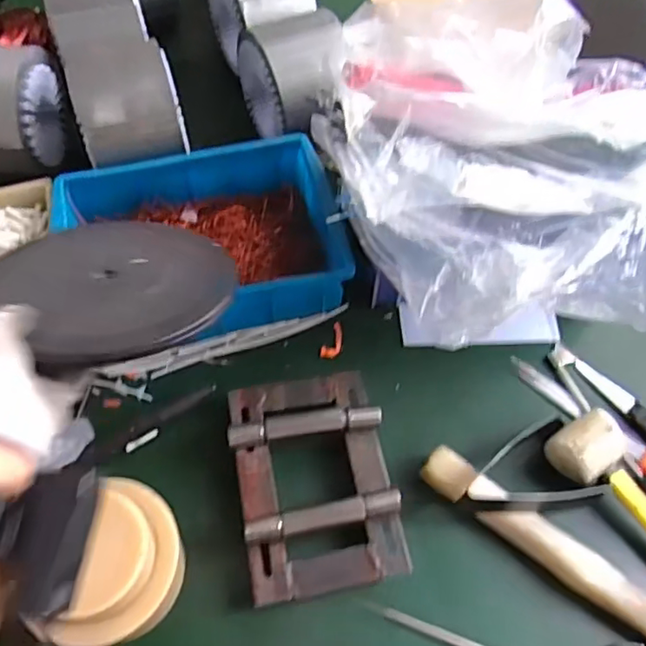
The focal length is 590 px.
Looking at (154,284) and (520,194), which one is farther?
(520,194)

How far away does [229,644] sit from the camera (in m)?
0.508

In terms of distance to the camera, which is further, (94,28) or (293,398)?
(94,28)

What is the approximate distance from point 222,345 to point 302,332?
8.9 cm

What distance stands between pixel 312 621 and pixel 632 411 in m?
0.389

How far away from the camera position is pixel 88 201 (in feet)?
2.165

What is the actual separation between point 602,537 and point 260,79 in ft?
2.041

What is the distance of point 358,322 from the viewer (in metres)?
0.665

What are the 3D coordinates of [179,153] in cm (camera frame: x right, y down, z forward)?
(-16.7, -19.7, 68.9)

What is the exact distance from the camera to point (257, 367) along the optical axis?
2.101ft

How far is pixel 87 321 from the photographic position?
0.413 meters

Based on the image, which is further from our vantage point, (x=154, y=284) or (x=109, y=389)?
(x=109, y=389)

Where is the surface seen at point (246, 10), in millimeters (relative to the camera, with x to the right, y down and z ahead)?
(-99, -402, 763)

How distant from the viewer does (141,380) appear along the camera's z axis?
62.4 cm

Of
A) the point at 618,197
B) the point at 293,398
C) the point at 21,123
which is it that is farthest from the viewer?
the point at 21,123

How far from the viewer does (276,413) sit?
23.00 inches

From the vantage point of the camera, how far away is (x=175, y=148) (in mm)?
687

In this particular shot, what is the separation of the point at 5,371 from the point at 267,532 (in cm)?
25.4

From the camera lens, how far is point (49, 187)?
25.90 inches

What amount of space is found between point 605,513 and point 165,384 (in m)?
0.454

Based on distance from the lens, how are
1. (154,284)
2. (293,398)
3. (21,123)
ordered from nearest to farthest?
(154,284), (293,398), (21,123)

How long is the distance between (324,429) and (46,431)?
0.878 feet

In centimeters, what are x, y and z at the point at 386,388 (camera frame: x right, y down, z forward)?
(6.8, 7.0, 62.9)
